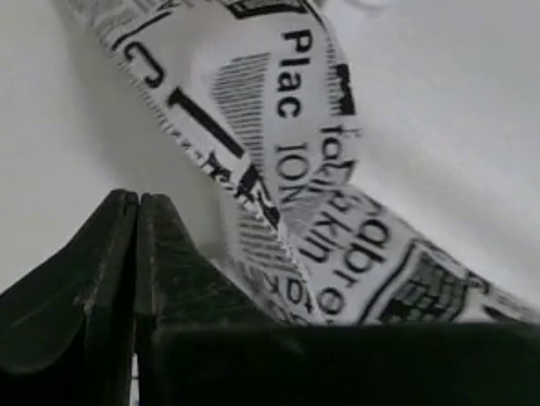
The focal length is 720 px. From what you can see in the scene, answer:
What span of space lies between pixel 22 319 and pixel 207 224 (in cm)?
37.1

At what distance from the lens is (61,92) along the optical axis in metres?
0.44

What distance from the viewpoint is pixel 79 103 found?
0.44 metres

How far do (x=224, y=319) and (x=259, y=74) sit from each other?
0.35m

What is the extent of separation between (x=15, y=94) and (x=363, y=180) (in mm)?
233

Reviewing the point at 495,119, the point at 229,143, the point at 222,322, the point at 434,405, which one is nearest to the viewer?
the point at 434,405

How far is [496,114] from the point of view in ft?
1.70

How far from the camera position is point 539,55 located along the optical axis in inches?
20.91

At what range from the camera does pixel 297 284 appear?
42.9 cm

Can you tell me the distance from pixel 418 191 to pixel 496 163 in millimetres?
62

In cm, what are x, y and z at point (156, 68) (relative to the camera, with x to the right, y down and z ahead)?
(-6.6, -7.9, 41.0)

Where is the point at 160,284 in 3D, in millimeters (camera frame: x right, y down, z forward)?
(-14, 11, 94)

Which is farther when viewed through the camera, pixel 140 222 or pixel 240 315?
pixel 140 222

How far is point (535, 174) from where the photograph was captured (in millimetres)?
522

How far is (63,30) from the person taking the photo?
0.44m

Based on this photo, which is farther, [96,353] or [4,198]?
[4,198]

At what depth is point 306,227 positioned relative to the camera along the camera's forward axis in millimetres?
467

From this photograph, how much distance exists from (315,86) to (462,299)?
0.17 metres

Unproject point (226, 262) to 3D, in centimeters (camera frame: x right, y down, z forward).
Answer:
(-2.8, 3.6, 44.7)

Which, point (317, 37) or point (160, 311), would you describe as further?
point (317, 37)

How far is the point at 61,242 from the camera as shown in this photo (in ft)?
1.42

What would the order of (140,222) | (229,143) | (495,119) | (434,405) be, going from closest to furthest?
(434,405) < (140,222) < (229,143) < (495,119)

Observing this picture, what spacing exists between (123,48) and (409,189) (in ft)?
0.69
